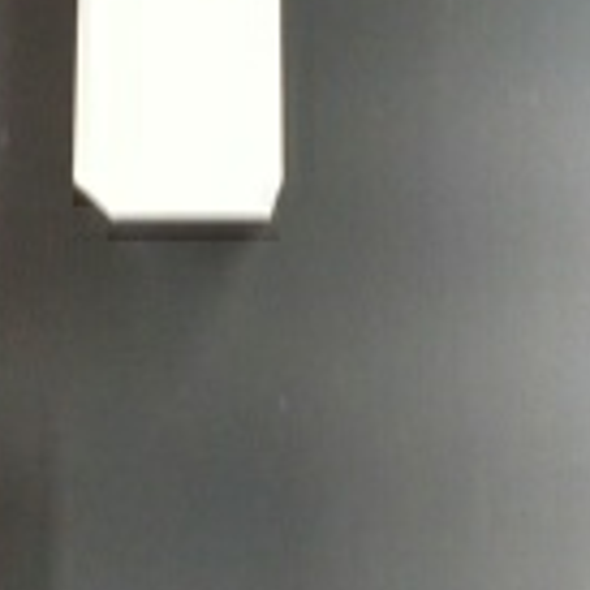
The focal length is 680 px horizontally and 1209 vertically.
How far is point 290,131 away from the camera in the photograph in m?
0.155

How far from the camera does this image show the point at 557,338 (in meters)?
0.151

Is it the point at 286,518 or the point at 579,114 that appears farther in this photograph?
the point at 579,114

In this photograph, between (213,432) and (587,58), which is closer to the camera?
(213,432)

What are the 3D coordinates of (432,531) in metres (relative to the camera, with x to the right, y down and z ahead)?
(0.029, 0.028, 0.142)

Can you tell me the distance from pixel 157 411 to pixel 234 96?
0.045 meters

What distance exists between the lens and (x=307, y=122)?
15.6cm

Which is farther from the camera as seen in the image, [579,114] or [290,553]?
[579,114]

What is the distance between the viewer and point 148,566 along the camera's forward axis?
136mm

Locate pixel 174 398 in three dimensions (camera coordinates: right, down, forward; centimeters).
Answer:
(-2.5, 1.2, 14.3)

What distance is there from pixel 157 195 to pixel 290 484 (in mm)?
47

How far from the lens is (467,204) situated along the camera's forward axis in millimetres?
156

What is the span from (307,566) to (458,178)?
0.061 m

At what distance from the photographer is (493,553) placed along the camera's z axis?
0.142 meters

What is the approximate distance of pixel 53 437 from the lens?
0.139 meters

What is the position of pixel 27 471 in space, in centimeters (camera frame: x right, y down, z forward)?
(-5.4, 2.0, 13.8)

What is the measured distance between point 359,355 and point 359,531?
0.021 metres

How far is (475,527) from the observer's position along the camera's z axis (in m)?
0.143

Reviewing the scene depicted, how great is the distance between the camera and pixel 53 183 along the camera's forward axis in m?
0.149

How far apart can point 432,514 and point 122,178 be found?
0.075 metres

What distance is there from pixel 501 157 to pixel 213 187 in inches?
2.95
